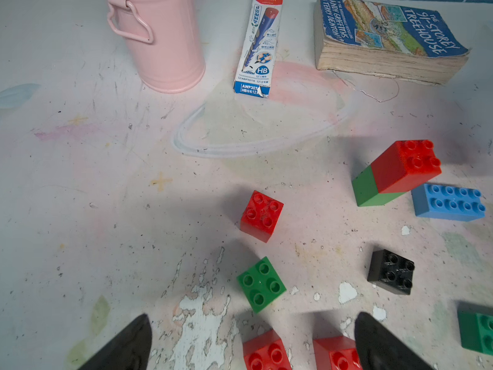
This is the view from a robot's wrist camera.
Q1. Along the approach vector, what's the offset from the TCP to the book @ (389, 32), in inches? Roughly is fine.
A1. 12

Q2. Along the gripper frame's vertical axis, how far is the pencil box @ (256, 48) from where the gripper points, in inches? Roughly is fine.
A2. up 5

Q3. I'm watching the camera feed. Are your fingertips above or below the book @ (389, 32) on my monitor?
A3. Below

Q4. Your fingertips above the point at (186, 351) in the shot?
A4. Yes

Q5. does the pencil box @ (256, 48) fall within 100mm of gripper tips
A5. No

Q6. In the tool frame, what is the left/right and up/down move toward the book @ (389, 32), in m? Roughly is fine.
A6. right 0.20; up 0.15

